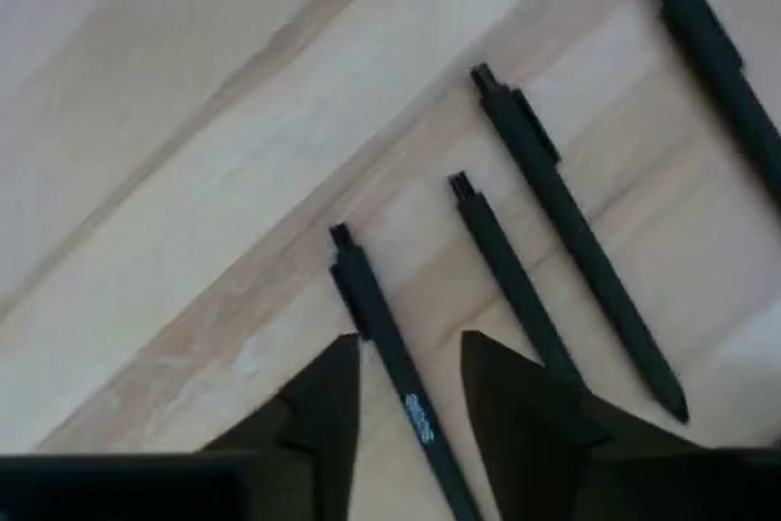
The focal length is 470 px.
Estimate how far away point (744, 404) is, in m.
0.176
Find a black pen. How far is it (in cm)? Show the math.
Pixel: (506, 106)
Endpoints: (482, 64), (688, 416)
Size in the image = √((688 − 482)² + (416 − 64)²) = 408 px
Physical size ≈ 15.1 cm
Depth = focal length × physical size ÷ size in the image = 470 × 15.1 ÷ 408 = 17.4 cm
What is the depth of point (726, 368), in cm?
17.5
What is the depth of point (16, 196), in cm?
16.4
